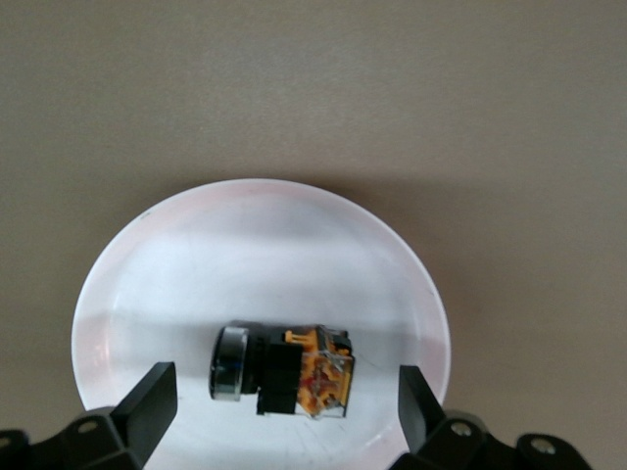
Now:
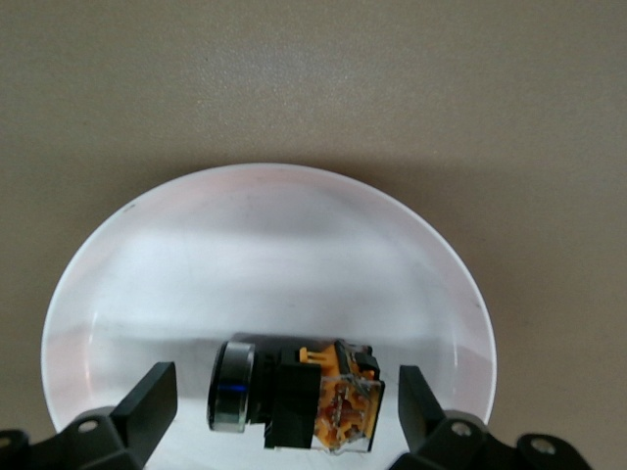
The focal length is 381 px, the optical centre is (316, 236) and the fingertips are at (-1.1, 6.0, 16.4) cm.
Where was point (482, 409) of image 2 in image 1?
[439, 385]
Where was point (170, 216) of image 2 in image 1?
[178, 222]
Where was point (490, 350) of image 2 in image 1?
[444, 332]
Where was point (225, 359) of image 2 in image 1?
[223, 341]
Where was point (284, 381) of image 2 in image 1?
[272, 357]
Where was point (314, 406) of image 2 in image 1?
[297, 378]
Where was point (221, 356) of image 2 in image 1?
[220, 338]
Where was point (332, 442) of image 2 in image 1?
[313, 409]
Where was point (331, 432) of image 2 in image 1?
[312, 400]
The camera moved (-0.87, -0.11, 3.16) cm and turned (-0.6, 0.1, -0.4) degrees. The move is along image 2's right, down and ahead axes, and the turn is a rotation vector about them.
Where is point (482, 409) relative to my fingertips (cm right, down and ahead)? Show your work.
Same point in image 1: (439, 385)
Lens distortion: small
Corrected for the turn = (439, 385) rotated by (0.6, -0.1, 0.4) degrees = (437, 381)
Shift in x = 437 - 482 = -45 px
Pixels from centre = 437 - 316 = 121 px
Depth = (focal length * move right - pixels from centre * move ahead) / shift = (381 * (-0.87) - 121 * 3.16) / (-45) = (-331.47 - 382.36) / (-45) = -713.83 / (-45) = 15.9 cm
Right of the camera ≈ 7.0 cm
Down from the camera ≈ 7.3 cm
From the fingertips = (right, down, depth) - fingertips = (7.0, 7.3, 15.9) - (-1.1, 6.0, 16.4) = (8.1, 1.3, -0.5) cm
Between the fingers? no
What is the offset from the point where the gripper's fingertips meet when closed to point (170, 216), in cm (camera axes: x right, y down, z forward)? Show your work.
Same point in image 1: (178, 222)
Lens distortion: small
Corrected for the turn = (178, 222) rotated by (0.6, -0.1, 0.4) degrees = (177, 217)
Shift in x = 177 - 170 = 7 px, too small to triangulate
Depth by eye ≈ 14.9 cm
Right of the camera = (x - centre x) * depth / focal length = (170 - 316) * 14.9 / 381 = -5.7 cm
Down from the camera = (y - centre y) * depth / focal length = (216 - 236) * 14.9 / 381 = -0.8 cm
From the fingertips = (right, down, depth) - fingertips = (-5.7, -0.8, 14.9) - (-1.1, 6.0, 16.4) = (-4.6, -6.8, -1.5) cm
Between the fingers? no
